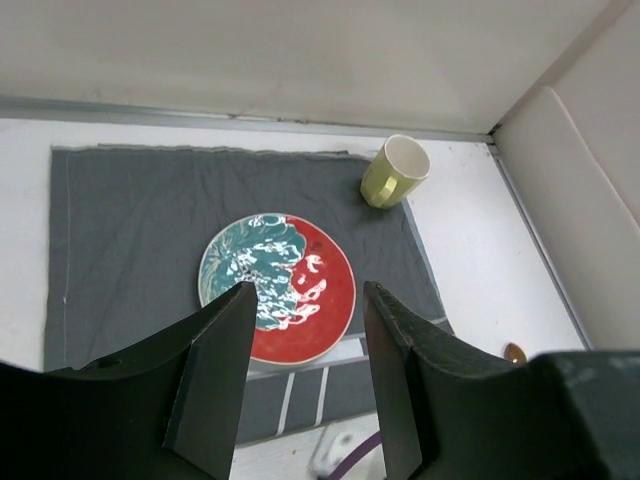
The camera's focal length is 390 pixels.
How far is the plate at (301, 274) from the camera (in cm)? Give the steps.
True span ≈ 21.5 cm
Opposite edges: (225, 228), (335, 344)
Span in pixels = √((335 - 225)² + (344 - 228)²) = 160 px
Depth = focal length · true span / span in pixels = 390 · 21.5 / 160 = 52.4 cm
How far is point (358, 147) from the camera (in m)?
0.726
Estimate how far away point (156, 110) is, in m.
0.612
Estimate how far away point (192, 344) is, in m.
0.084
